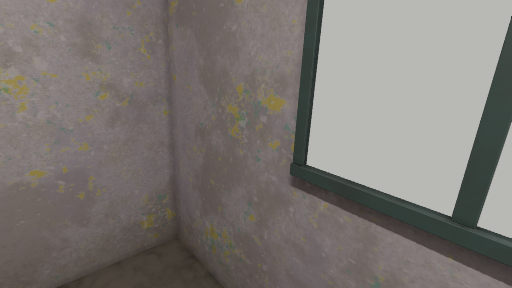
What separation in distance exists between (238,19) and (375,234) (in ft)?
2.791

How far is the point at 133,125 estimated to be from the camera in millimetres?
1369

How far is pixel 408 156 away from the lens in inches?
22.57

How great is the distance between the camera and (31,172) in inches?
44.21

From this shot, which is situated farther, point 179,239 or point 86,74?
point 179,239

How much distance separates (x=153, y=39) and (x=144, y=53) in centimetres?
9.1

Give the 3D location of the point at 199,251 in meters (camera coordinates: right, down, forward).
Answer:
(-0.341, 0.650, 1.511)

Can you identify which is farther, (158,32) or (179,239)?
(179,239)

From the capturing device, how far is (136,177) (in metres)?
1.448

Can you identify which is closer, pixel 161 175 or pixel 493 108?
pixel 493 108

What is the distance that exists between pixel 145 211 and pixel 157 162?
1.031 feet

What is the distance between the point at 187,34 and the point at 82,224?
1.123 meters

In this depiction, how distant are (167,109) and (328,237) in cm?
113.5

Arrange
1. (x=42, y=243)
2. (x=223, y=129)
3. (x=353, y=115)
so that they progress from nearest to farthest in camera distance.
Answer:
(x=353, y=115)
(x=223, y=129)
(x=42, y=243)

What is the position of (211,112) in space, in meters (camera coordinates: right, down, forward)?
(-0.209, -0.148, 1.174)

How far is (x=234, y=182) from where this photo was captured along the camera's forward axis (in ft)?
3.684

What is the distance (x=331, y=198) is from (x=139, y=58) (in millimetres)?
1178

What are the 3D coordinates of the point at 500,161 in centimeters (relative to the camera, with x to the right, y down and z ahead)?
(45.0, 3.2, 46.1)

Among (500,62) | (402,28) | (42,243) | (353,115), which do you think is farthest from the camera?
(42,243)

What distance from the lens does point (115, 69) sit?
124.8cm

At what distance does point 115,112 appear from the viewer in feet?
4.246

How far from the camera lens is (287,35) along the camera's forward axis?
78.2cm

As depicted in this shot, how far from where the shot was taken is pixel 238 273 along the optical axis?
121.8cm
